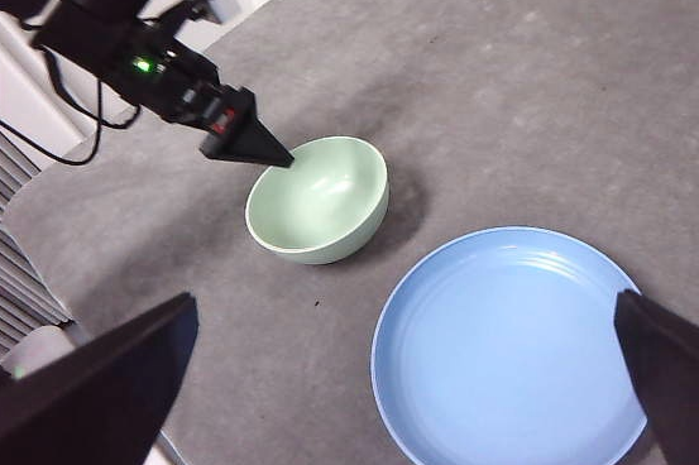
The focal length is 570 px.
Q: How should the TCP move, along its own three axes, to reach the blue plate seen at (498, 369), in millimeters?
A: 66 millimeters to the right; 208 millimeters down; 226 millimeters forward
Q: fingers to the pale green bowl seen at (312, 211) how far
Answer in millimeters.
A: 449 millimeters
